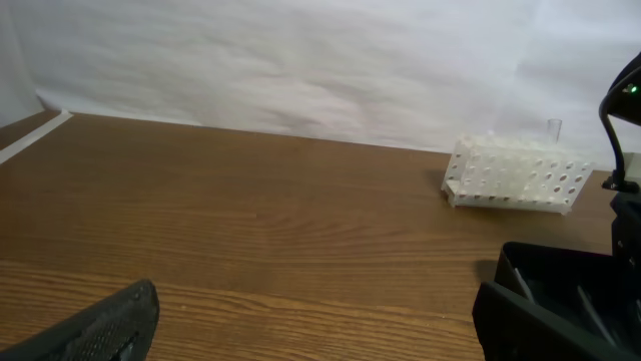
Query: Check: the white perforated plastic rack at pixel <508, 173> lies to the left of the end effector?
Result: No
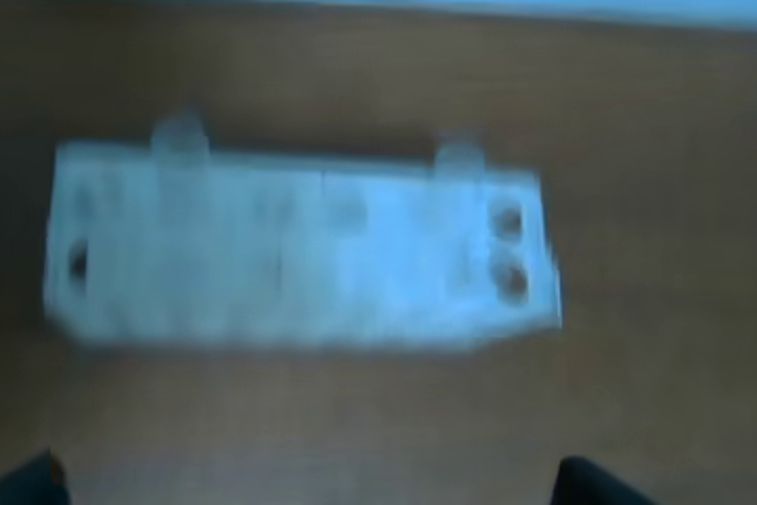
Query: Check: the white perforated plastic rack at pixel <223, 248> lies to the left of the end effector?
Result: Yes
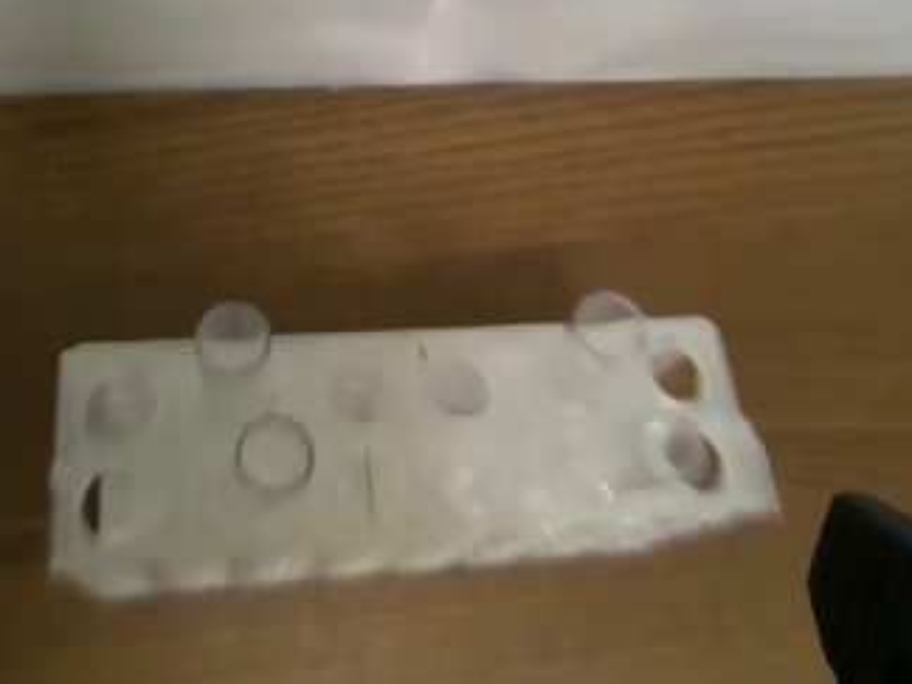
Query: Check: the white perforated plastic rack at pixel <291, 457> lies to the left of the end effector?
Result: Yes
